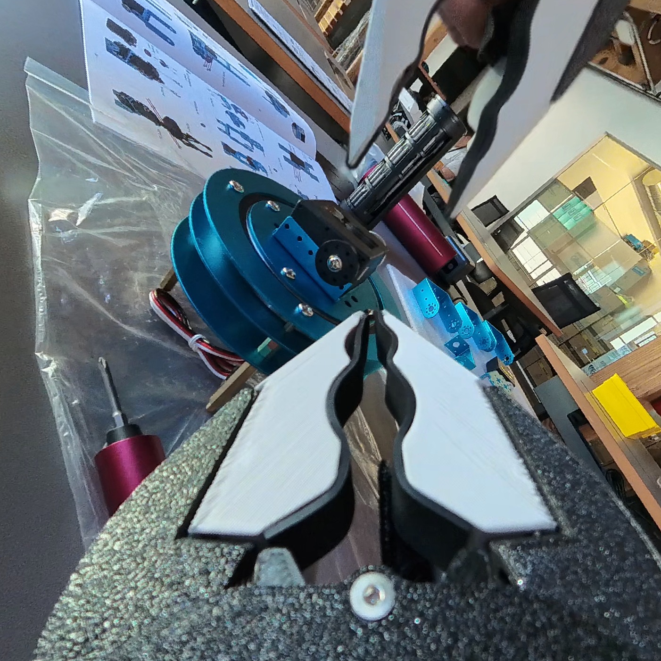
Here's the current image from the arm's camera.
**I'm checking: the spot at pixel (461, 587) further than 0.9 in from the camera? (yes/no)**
yes

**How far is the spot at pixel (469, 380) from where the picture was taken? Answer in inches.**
about 4 in

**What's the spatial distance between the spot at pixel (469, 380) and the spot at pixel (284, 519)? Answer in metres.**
about 0.06 m

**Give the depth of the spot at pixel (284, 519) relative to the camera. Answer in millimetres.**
about 65 mm

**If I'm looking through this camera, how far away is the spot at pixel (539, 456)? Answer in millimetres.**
about 70 mm

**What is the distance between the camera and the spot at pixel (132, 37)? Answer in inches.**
about 16 in

